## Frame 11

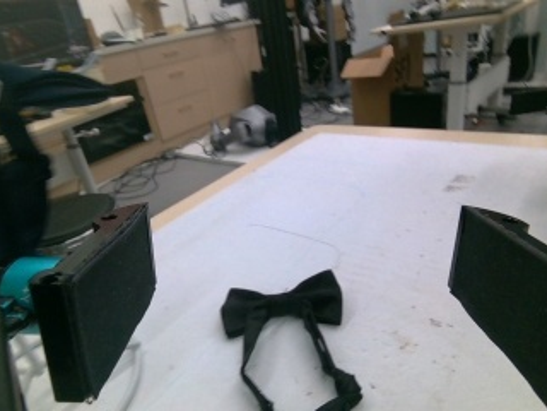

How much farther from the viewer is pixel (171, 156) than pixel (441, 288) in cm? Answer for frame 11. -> roughly 260 centimeters
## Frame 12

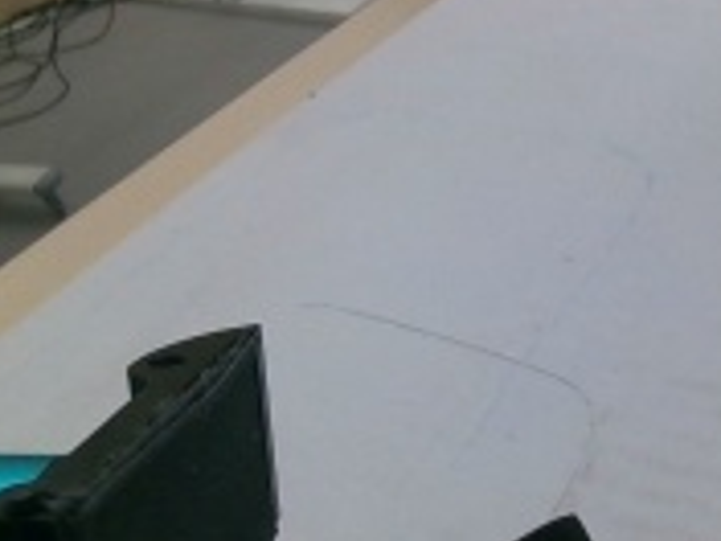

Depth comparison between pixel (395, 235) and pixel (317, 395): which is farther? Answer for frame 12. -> pixel (395, 235)
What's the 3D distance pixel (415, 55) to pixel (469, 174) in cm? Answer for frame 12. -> roughly 13 centimeters
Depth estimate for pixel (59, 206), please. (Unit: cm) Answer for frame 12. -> roughly 184 centimeters
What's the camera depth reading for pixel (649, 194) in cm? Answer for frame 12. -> roughly 35 centimeters
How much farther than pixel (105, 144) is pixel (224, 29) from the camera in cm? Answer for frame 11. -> roughly 56 centimeters
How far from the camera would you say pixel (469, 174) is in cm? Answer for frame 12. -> roughly 39 centimeters
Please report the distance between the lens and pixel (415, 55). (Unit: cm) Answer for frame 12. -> roughly 50 centimeters
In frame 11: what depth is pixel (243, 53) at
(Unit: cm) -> roughly 344 centimeters
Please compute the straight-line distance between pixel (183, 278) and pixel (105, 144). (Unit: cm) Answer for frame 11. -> roughly 262 centimeters
